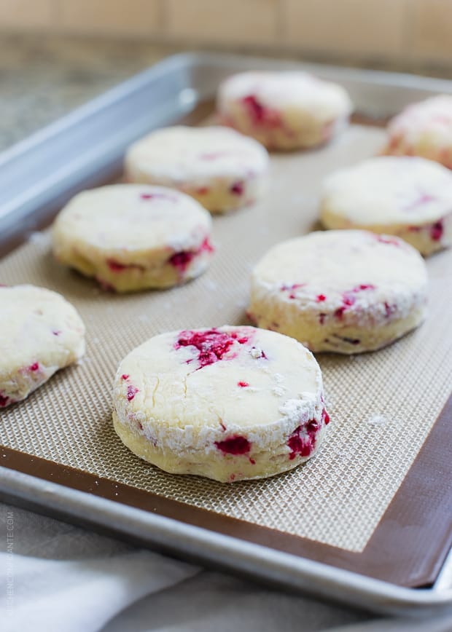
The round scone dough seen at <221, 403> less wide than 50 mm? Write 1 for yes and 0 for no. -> 0
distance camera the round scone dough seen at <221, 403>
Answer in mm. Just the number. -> 415
